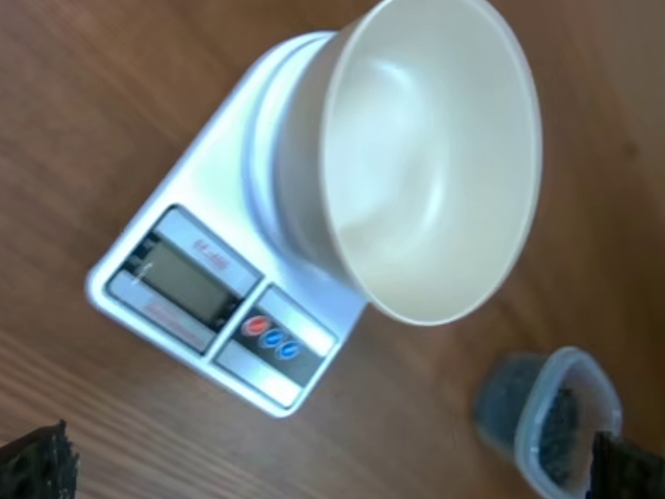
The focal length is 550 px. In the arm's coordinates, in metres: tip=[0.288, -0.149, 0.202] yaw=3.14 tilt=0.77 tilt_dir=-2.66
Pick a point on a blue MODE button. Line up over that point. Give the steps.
Blue MODE button: pixel (290, 350)
Spot straight below the gripper: (40, 292)
Error right in the image ~ 0.130 m
Error up in the image ~ -0.047 m
Image right, in the arm's axes = (cos(yaw), sin(yaw)) = (cos(3.14), sin(3.14)) = (-1.000, 0.002)
Image up, in the arm's axes = (-sin(yaw), cos(yaw)) = (-0.002, -1.000)
Move = error right * image right + error up * image up = 0.130 * (-1.000, 0.002) + (-0.047) * (-0.002, -1.000) = (-0.130, 0.047) m
Goal = tip + move = (0.288, -0.149) + (-0.130, 0.047) = (0.158, -0.102) m
Distance to move = sqrt((-0.130)**2 + 0.047**2) = 0.138 m
Lined up before the move (within 0.02 m)? 0.138 >= 0.02, so no
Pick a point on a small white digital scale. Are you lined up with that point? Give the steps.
Small white digital scale: pixel (202, 280)
Spot straight below the gripper: (40, 292)
Error right in the image ~ 0.073 m
Error up in the image ~ 0.001 m
Image right, in the arm's axes = (cos(yaw), sin(yaw)) = (cos(3.14), sin(3.14)) = (-1.000, 0.002)
Image up, in the arm's axes = (-sin(yaw), cos(yaw)) = (-0.002, -1.000)
Move = error right * image right + error up * image up = 0.073 * (-1.000, 0.002) + 0.001 * (-0.002, -1.000) = (-0.073, -0.001) m
Goal = tip + move = (0.288, -0.149) + (-0.073, -0.001) = (0.215, -0.150) m
Distance to move = sqrt((-0.073)**2 + (-0.001)**2) = 0.073 m
Lined up (within 0.02 m)? 0.073 >= 0.02, so no
